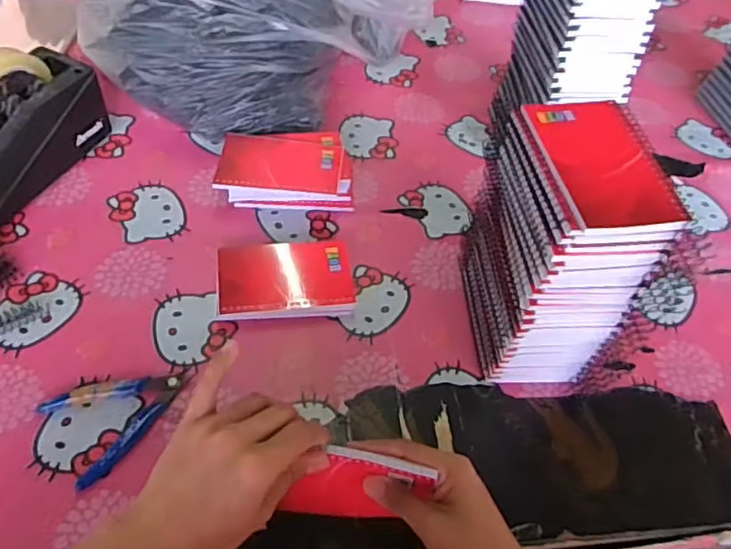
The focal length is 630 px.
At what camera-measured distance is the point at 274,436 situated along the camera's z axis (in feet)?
1.323

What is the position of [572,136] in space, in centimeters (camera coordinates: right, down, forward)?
(15.6, -10.4, 47.1)

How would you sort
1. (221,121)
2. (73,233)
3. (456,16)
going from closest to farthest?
1. (73,233)
2. (221,121)
3. (456,16)

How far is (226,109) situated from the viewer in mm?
721

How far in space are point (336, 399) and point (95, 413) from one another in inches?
8.20

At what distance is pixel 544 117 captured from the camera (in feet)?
1.590

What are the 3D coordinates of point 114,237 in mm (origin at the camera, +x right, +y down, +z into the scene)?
(-262, -38, 653)

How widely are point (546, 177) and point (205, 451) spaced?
301 millimetres

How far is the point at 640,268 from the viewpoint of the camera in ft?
1.553

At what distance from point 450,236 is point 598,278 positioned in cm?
24.0

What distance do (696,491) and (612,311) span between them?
192 mm

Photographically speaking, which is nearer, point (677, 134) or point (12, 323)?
point (12, 323)

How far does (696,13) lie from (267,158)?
2.805 ft

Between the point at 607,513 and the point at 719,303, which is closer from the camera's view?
the point at 607,513

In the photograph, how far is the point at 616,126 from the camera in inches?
19.21

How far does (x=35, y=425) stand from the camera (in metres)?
0.528

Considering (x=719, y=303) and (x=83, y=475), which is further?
(x=719, y=303)

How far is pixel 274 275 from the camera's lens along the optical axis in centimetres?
62.8

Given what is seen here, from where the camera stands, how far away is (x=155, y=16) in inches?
26.44

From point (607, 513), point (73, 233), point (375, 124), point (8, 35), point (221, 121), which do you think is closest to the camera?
point (607, 513)

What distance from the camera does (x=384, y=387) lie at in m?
0.580

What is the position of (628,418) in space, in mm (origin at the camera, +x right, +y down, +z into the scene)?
(248, 136, 589)

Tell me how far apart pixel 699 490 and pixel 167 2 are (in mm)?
705
